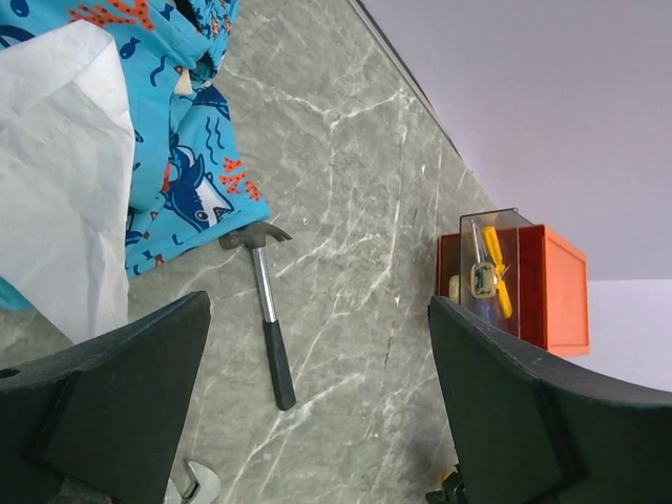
Input: What's the z-distance of the spot at pixel <637, 139> from the camera? Measure in cm. Just the number.
Output: 59
Input: Give the depth of the spot at pixel <302, 298> relative to the camera. Measure in cm. Just the number.
Output: 40
Input: Relative to the camera, is the spot at pixel <421, 187> farther off than the spot at pixel <357, 338>? True or false?
Output: True
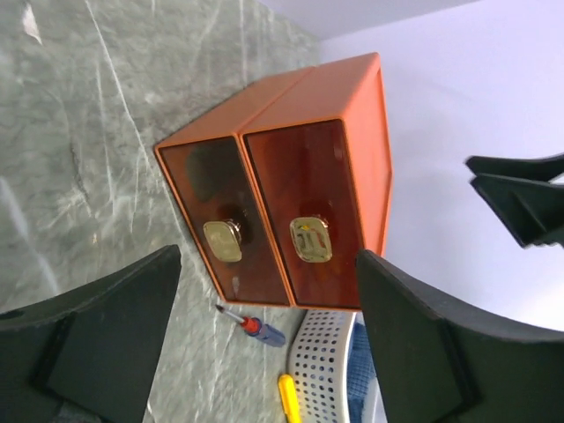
Input: What's the z-distance of the spot at pixel <373, 105> from the camera? Measure in cm. Just the number.
Output: 32
Input: Give the depth of the spot at pixel <461, 264> relative to the camera. Measure in cm. Just the number.
Output: 75
Input: Relative to the camera, is the spot at pixel <530, 280> farther off than the spot at pixel <367, 122>? True or false?
Output: True
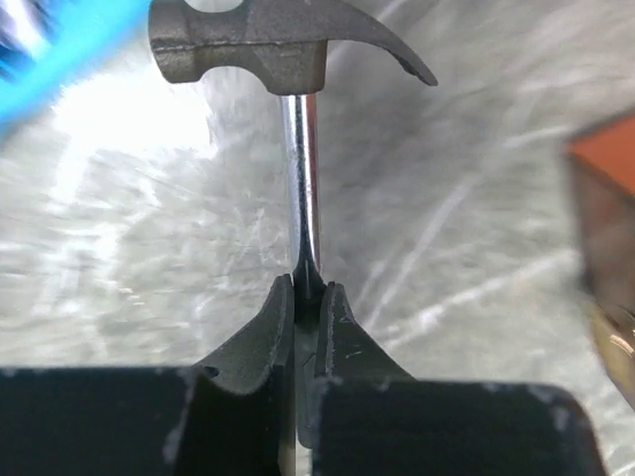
Input: What's the z-distance of the spot at pixel <230, 269> from the camera? Measure in cm. Just the number.
Output: 20
Input: Give the depth of the spot at pixel <97, 6> relative to the camera. Measure in cm. Just the number.
Output: 13
Input: Relative to the camera, is the spot at pixel <310, 123> farther off than the spot at pixel <373, 315>? True or false?
Output: False
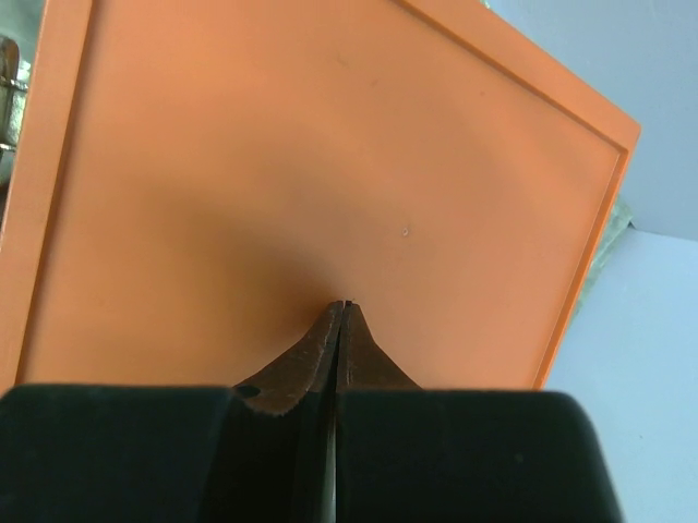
Input: What's the z-distance of the spot at pixel <515, 356> from the camera? Measure in cm. Just the number.
Output: 21
Input: Give the depth of the spot at pixel <446, 371> relative to the camera. Measure in cm. Just the number.
Output: 19
Input: Relative to the camera, is the spot at pixel <315, 363> farther off than the spot at pixel <400, 133>? True or false?
Output: False
